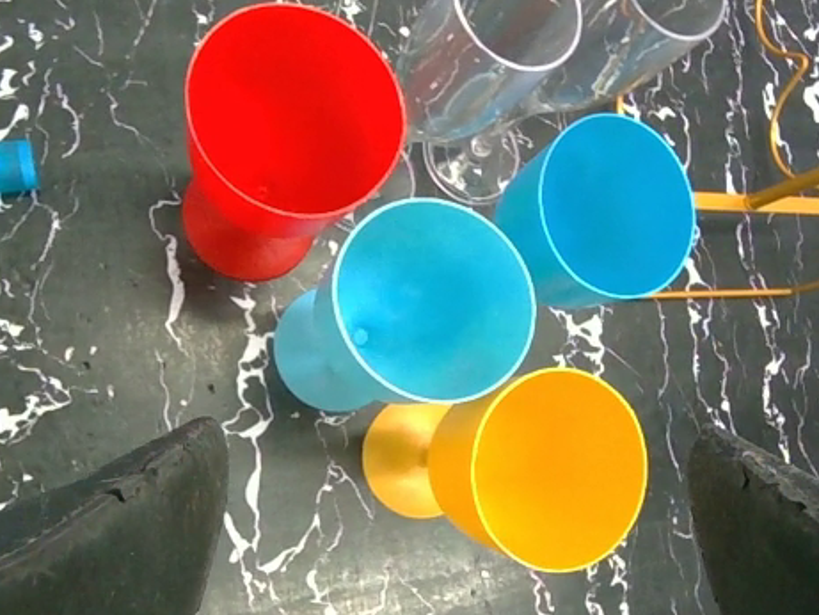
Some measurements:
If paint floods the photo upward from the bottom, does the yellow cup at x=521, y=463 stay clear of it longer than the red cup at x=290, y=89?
No
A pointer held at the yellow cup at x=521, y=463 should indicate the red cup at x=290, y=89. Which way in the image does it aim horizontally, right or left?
Left
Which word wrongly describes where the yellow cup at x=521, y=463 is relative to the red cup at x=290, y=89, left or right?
Left
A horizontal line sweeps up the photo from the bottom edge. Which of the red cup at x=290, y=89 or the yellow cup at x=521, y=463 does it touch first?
The yellow cup
